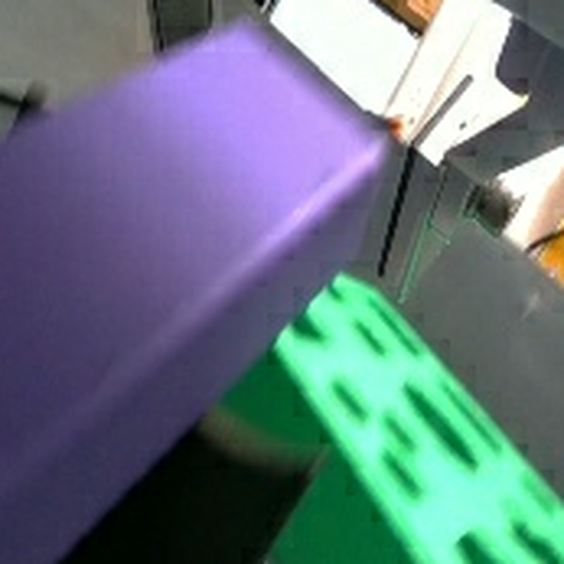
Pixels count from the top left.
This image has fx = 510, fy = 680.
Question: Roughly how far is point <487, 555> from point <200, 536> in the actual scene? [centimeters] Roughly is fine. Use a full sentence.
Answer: Point <200, 536> lies at a distance from point <487, 555> of about 15 centimeters.

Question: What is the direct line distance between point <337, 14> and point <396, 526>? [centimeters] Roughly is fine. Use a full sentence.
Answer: The distance from point <337, 14> to point <396, 526> is 203 centimeters.

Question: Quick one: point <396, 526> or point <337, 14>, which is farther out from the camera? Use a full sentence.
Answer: Of point <337, 14> and point <396, 526>, the more remote from the camera is point <337, 14>.

